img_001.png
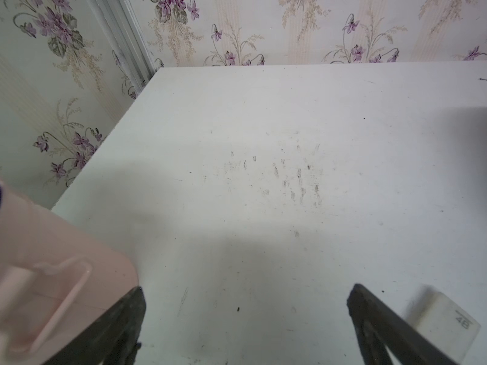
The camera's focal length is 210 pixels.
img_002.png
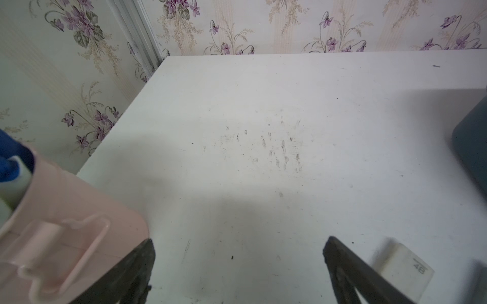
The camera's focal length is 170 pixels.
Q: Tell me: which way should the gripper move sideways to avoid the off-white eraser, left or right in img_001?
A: left
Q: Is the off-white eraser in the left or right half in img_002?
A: right
